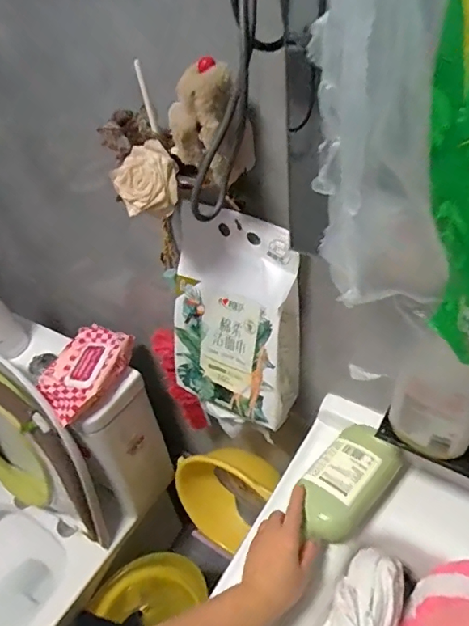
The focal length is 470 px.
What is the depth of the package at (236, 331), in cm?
69.2
